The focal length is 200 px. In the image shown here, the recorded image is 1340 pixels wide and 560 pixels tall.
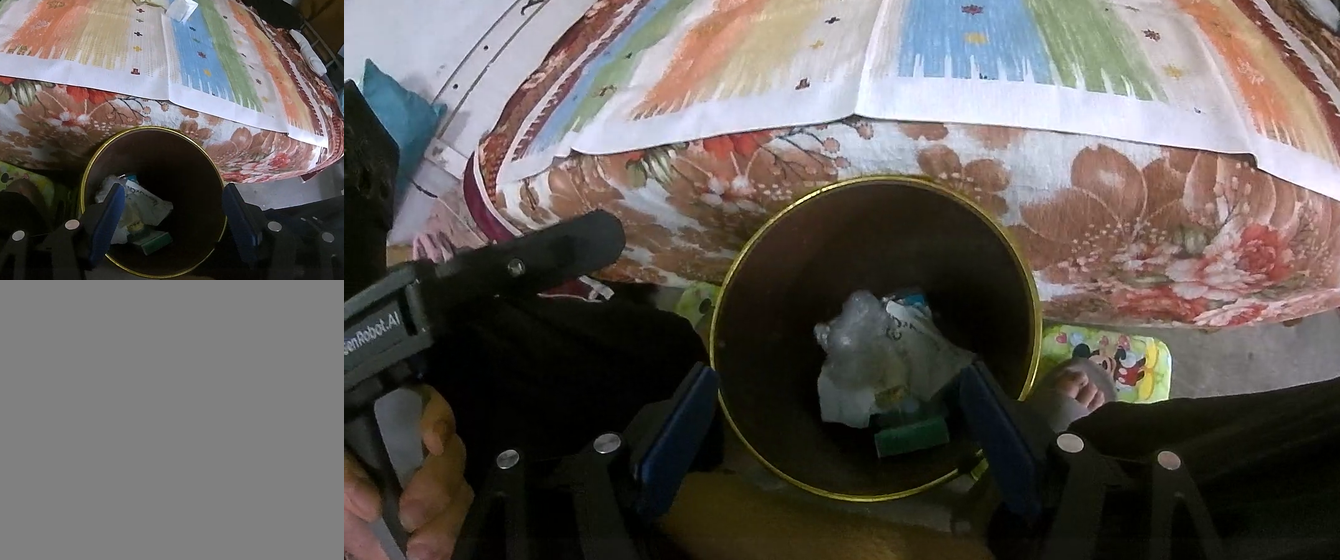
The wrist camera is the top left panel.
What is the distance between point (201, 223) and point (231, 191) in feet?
0.964

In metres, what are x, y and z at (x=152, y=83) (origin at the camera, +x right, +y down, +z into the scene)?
(-0.030, -0.087, 0.292)

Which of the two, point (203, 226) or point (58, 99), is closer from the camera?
point (58, 99)

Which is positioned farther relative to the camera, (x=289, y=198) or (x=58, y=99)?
(x=289, y=198)

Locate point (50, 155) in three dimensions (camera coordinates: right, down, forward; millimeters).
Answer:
(-271, 35, 377)

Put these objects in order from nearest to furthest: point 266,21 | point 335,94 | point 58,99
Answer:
point 58,99 < point 335,94 < point 266,21

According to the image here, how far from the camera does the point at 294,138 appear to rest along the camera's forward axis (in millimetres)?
468

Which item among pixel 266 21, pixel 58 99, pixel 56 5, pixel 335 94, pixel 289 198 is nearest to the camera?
pixel 58 99

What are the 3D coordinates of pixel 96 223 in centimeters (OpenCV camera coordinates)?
(-3.3, 3.6, 7.4)

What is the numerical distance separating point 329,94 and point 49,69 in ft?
3.660

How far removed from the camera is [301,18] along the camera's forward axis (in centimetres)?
100.5

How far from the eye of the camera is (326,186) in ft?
5.407

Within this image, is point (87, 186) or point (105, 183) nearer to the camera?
point (87, 186)

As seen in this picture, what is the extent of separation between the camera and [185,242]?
352 millimetres

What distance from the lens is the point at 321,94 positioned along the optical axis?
716 mm

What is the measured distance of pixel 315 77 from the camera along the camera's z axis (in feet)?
2.635

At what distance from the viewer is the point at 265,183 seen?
1.160m

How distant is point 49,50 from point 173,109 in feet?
0.724

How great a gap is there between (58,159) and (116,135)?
0.209 m

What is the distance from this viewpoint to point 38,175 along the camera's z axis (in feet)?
1.392

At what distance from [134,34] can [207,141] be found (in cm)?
25.1

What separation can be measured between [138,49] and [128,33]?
0.053 meters

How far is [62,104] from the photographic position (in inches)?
9.68
